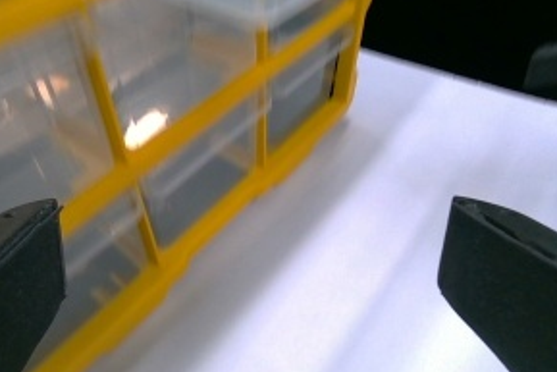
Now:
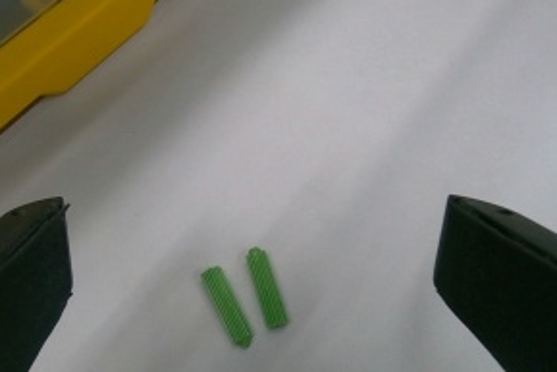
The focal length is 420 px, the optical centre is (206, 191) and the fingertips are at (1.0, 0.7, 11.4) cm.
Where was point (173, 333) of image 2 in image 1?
out of view
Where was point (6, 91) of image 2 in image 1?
[79, 357]
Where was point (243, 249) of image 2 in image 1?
out of view
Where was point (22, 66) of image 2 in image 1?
[90, 340]
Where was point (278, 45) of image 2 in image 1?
[246, 315]
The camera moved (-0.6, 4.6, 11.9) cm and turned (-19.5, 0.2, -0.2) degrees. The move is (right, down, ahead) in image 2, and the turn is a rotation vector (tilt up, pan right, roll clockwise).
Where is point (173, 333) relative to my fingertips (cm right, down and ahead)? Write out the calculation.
Match in image 1: out of view, so can't triangulate
Depth by eye ≈ 13.1 cm
Right of the camera = (x - centre x) * depth / focal length = (173 - 206) * 13.1 / 420 = -1.0 cm
Down from the camera = (y - centre y) * depth / focal length = (333 - 191) * 13.1 / 420 = 4.4 cm
Offset = (right, down, depth) - fingertips = (-1.0, 4.4, 13.1) - (1.0, 0.7, 11.4) = (-2.0, 3.7, 1.7) cm
If I closed now, would that point be between the fingertips? no
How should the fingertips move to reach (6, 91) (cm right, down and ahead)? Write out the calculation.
Match in image 1: (79, 357)
Lens distortion: small
Without the rotation = (79, 357) rotated by (19.5, -0.2, 0.2) degrees = (86, 206)
Parallax in y = 206 - 91 = 115 px
Pixels from centre = 206 - 191 = 15 px
Depth = (focal length * move down - pixels from centre * move ahead) / parallax = (420 * 4.6 - 15 * 11.9) / 115 = (1932 - 178.5) / 115 = 1753.5 / 115 = 15.2 cm
Right of the camera = (x - centre x) * depth / focal length = (6 - 206) * 15.2 / 420 = -7.2 cm
Down from the camera = (y - centre y) * depth / focal length = (91 - 191) * 15.2 / 420 = -3.6 cm
Offset = (right, down, depth) - fingertips = (-7.2, -3.6, 15.2) - (1.0, 0.7, 11.4) = (-8.2, -4.3, 3.8) cm
If I closed now, would that point be between the fingertips? no
